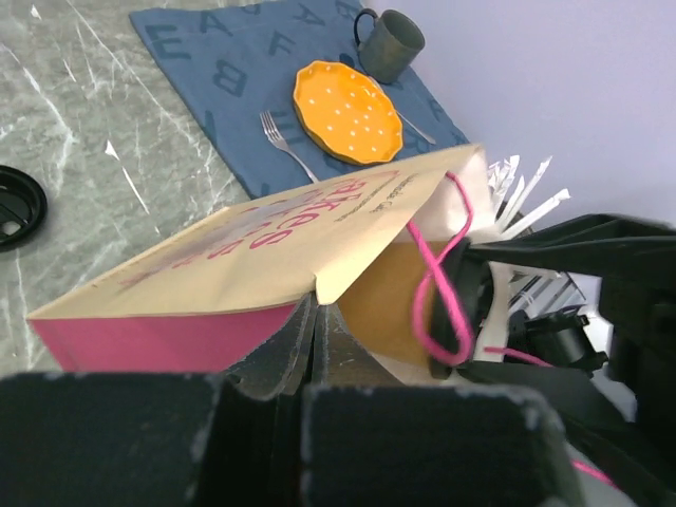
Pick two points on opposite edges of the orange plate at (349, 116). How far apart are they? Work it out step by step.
Physical size ≈ 19.3 cm
Edges: (299, 72), (393, 155)
Apparent size = √((393 - 299)² + (155 - 72)²) = 125 px
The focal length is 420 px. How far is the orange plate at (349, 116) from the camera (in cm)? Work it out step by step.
Depth = focal length · physical size / apparent size = 420 · 19.3 / 125 = 64.8 cm
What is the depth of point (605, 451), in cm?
18.9
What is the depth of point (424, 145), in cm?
74.2
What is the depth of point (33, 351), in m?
0.350
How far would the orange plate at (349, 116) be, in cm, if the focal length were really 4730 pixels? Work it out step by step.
Depth = focal length · physical size / apparent size = 4730 · 19.3 / 125 = 730.3 cm
